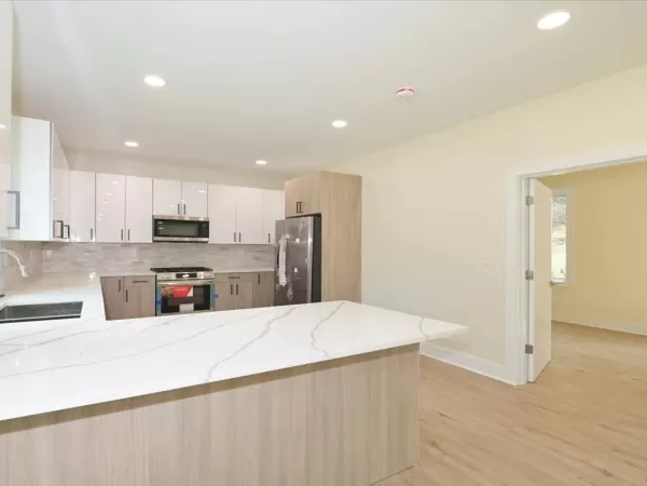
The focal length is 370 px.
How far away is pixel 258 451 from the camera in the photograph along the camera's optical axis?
152cm

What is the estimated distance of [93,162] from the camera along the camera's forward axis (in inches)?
194

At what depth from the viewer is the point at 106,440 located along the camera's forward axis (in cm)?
126

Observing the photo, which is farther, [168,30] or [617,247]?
[617,247]

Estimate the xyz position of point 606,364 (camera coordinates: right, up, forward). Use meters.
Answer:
(2.93, -1.25, 3.72)

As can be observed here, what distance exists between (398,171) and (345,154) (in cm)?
86

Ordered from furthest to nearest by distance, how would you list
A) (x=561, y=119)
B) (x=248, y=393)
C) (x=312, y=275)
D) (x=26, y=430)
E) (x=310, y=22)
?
(x=312, y=275) > (x=561, y=119) > (x=310, y=22) > (x=248, y=393) > (x=26, y=430)

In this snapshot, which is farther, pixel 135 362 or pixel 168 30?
pixel 168 30

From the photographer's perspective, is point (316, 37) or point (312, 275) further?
point (312, 275)

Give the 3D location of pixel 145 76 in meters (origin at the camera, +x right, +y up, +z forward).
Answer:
(-1.24, 1.16, 2.60)

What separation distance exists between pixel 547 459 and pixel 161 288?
4.36m

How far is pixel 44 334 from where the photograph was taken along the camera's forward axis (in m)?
1.62

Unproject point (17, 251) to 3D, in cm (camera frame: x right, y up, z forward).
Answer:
(-263, -7, 324)

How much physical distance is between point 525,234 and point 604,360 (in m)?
1.97

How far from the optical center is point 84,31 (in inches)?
81.0

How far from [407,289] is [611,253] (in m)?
3.51

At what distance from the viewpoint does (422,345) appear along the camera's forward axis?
13.3 ft

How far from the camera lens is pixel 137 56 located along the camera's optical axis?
2.33 m

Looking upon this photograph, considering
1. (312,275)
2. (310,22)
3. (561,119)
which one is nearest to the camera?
(310,22)

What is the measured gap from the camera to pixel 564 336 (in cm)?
494

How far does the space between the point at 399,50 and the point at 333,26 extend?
0.47m

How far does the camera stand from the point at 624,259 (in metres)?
5.18

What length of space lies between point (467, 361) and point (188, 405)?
2.93 m
